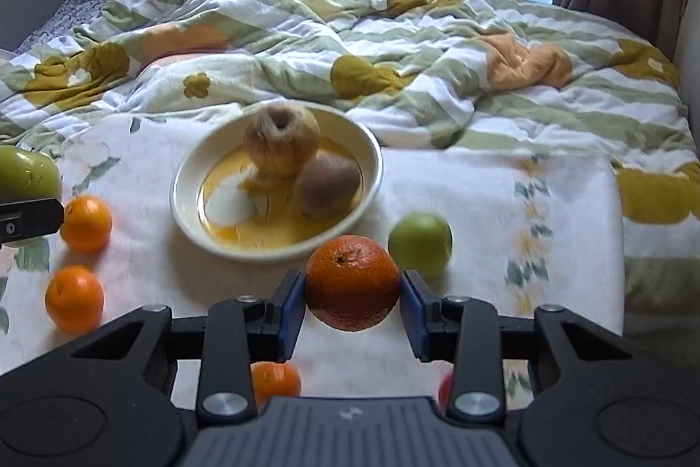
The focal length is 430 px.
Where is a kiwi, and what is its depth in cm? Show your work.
Pixel: (329, 185)
Endpoints: (315, 219), (339, 154)
Span in pixels = √((339 − 315)² + (219 − 154)²) = 69 px
True span ≈ 5.8 cm
Distance = focal length × true span ÷ span in pixels = 430 × 5.8 ÷ 69 = 36.1 cm
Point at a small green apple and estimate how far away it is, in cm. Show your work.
Pixel: (421, 243)
Endpoints: (392, 229), (450, 256)
Span in pixels = √((450 − 392)² + (256 − 229)²) = 64 px
True span ≈ 4.7 cm
Distance = focal length × true span ÷ span in pixels = 430 × 4.7 ÷ 64 = 31.6 cm
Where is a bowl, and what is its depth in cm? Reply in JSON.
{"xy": [189, 205], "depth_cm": 37.2}
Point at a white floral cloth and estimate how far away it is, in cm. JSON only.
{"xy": [516, 193], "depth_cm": 37.4}
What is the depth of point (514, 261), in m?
0.322
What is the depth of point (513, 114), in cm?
76.3
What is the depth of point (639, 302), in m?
0.413
